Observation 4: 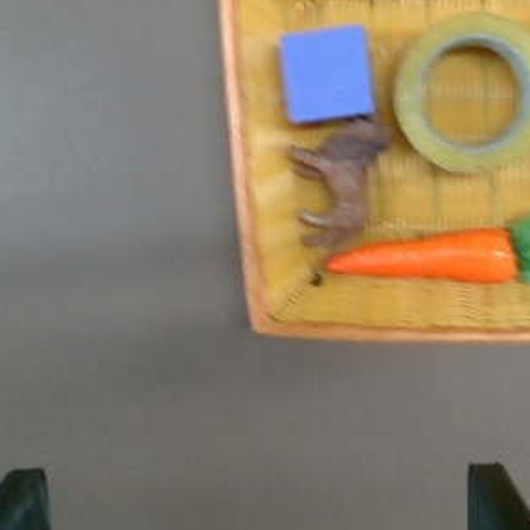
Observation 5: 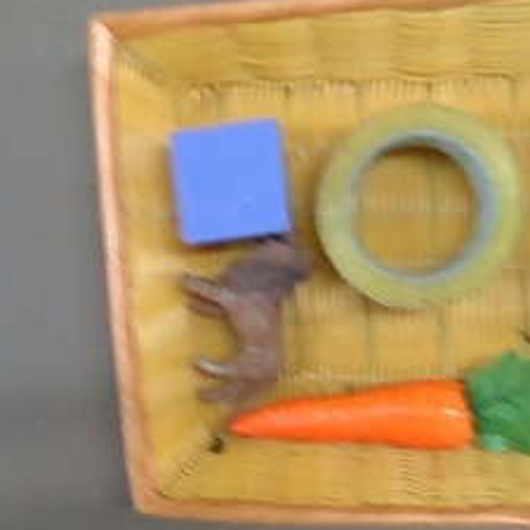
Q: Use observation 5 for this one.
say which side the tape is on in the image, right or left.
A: right
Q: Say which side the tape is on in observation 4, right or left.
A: right
